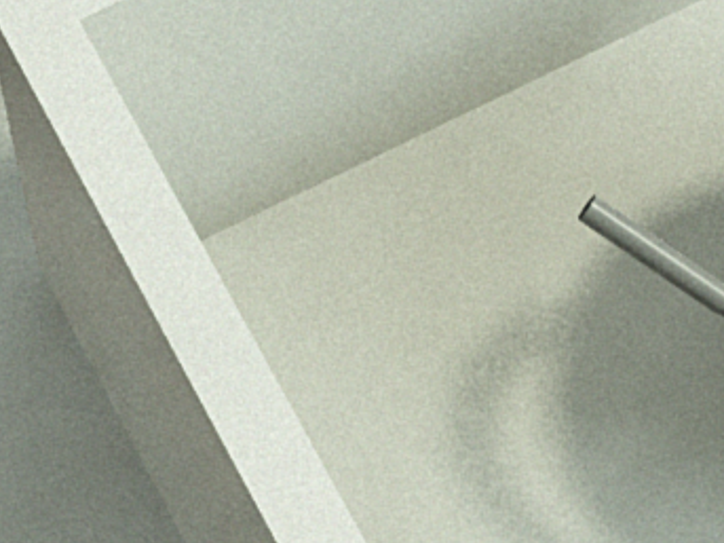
Point column 659, row 263: less than 60 centimetres from camera? Answer yes or no.
Answer: Yes
Give the 3D distance separating point column 649, row 199 and point column 659, row 263. Roughly is fine.
Answer: 12 centimetres
Is distance camera to point column 636, row 351 smaller than 27 centimetres? Answer yes or no.
Answer: No
camera to point column 338, row 288 distance pls
Roughly is fine.
Answer: 50 centimetres
depth of point column 649, row 199
Roughly is fine.
Answer: 51 centimetres
So how far away from us is point column 49, row 394 in this picture? Roughly is fine.
Answer: 50 centimetres
